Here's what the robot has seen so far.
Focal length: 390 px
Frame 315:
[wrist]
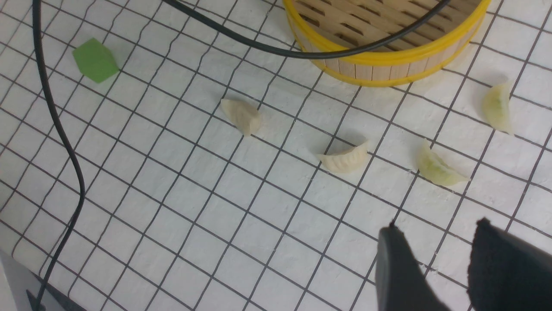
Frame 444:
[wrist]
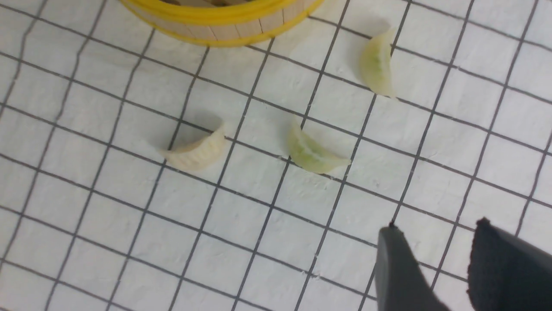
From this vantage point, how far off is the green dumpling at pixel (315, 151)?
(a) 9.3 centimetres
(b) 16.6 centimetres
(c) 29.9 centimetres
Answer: (c)
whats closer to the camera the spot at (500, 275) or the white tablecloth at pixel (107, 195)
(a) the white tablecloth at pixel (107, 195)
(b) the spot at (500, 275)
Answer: (b)
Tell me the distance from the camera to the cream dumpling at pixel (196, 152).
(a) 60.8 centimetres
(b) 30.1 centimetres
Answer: (b)
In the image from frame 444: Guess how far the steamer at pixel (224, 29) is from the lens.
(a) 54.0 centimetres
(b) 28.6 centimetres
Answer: (b)
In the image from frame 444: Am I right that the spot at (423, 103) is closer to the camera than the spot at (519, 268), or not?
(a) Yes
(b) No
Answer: (b)
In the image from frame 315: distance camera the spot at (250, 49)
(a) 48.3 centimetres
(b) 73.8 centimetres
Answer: (a)
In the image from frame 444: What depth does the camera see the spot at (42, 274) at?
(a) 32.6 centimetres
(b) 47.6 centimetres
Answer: (a)
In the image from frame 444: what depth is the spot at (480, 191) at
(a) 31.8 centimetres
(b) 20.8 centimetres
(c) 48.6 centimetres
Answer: (a)
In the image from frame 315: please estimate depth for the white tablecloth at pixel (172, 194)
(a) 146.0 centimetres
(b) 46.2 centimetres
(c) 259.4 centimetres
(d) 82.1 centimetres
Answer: (b)
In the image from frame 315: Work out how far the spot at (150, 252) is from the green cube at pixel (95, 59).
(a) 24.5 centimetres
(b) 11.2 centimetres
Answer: (a)
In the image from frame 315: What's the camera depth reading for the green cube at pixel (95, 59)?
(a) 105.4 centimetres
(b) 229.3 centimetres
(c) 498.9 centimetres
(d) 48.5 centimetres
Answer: (d)
